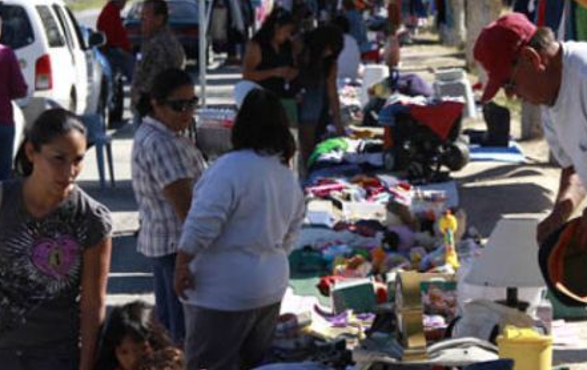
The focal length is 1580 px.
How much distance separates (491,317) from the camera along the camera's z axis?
23.5 ft

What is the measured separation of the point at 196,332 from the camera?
22.5ft

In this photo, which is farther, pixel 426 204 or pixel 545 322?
pixel 426 204

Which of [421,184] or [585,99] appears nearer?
[585,99]

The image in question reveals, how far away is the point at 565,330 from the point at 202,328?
329cm

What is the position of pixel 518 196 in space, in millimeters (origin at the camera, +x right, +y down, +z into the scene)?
(2070, 104, 14509)

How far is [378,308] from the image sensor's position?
28.3 feet

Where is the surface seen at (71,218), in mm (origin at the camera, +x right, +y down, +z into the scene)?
(-744, 114, 5311)

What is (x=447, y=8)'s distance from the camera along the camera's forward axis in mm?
42418

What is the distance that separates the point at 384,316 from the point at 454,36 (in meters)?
36.2

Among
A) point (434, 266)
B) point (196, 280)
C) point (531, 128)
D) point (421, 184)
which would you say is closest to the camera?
point (196, 280)

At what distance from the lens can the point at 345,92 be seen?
19.1 m

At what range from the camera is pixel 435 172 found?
13587mm

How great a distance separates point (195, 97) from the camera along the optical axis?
774 centimetres

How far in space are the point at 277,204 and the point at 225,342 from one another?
0.64 meters

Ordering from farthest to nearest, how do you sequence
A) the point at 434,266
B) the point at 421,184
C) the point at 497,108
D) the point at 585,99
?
the point at 497,108 → the point at 421,184 → the point at 434,266 → the point at 585,99

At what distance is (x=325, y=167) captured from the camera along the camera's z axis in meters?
13.9

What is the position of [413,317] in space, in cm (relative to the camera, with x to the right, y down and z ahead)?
(50, 56, 666)

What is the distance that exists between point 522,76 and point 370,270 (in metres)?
4.42

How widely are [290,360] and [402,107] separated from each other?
715cm

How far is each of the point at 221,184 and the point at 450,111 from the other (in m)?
7.52

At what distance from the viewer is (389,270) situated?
9.85 metres

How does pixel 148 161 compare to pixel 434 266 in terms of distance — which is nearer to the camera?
pixel 148 161
